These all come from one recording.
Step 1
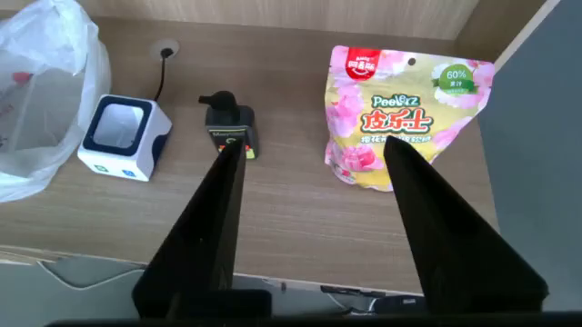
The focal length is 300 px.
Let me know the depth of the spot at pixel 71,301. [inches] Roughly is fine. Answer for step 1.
38in.
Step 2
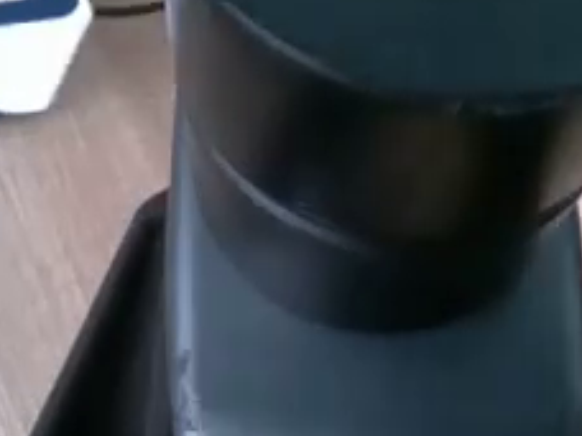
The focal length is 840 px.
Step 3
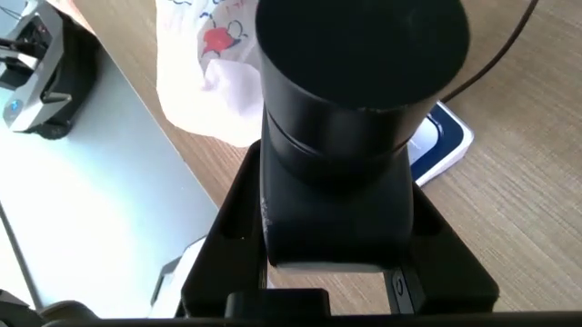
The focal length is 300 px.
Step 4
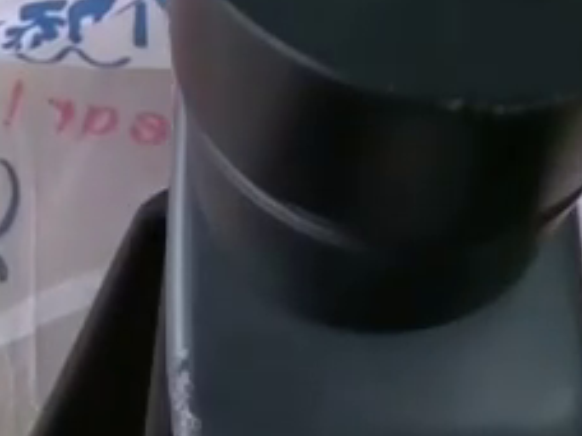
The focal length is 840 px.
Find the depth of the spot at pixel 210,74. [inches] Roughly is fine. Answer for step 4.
2in.
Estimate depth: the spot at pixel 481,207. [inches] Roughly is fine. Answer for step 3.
11in.
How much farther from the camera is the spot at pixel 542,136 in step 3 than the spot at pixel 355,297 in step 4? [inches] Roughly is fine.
7in.
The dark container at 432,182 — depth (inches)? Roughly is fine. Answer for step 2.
2in.
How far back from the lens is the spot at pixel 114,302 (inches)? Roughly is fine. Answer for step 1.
38in.
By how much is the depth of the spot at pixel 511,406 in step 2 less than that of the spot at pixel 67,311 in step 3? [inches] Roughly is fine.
17in.
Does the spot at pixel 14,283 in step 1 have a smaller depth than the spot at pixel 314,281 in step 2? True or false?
False.
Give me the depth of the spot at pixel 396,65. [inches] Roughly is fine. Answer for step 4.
2in.
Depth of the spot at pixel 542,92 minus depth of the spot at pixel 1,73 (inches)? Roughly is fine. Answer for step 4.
-7in.
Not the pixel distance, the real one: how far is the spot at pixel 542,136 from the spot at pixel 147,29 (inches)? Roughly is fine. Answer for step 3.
21in.
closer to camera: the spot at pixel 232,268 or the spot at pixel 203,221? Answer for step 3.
The spot at pixel 232,268.
